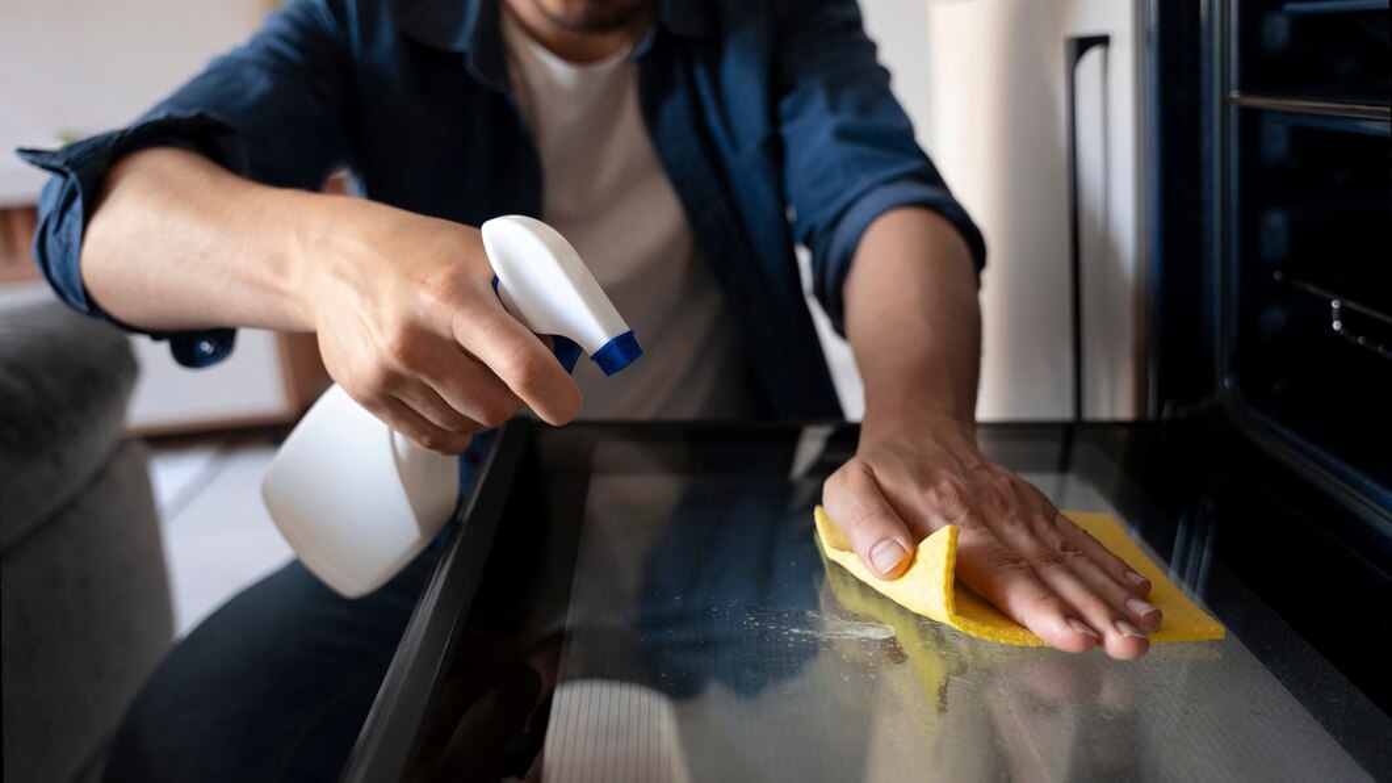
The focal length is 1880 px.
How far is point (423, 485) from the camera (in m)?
0.937
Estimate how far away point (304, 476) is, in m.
0.945
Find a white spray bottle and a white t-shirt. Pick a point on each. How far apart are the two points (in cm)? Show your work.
White spray bottle: pixel (401, 480), depth ≈ 92.6 cm
White t-shirt: pixel (628, 235), depth ≈ 128.5 cm
Difference in the image plane ≈ 18.0 cm
Depth difference = 128.5 − 92.6 = 35.9 cm
Straight-line distance = √(difference in the image plane² + depth difference²) = √(18.0² + 35.9²) = 40.2 cm
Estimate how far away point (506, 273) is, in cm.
77.9
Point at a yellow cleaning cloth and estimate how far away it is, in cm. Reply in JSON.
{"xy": [990, 620], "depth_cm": 78.1}
